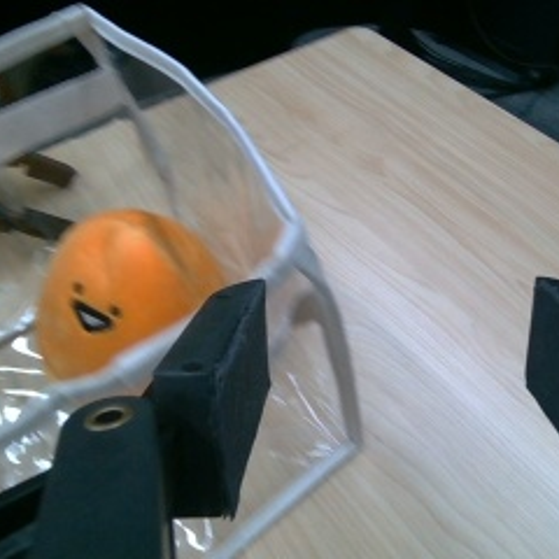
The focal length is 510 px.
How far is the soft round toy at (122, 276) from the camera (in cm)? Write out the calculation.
Physical size: about 10.1 cm
Endpoints: (36, 328), (194, 234)
Apparent size = sqrt((194 - 36)^2 + (328 - 234)^2) = 184 px
Depth = focal length * physical size / apparent size = 510 * 10.1 / 184 = 28.0 cm
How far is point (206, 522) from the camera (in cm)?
31.5
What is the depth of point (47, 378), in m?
0.37
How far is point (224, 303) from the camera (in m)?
0.09
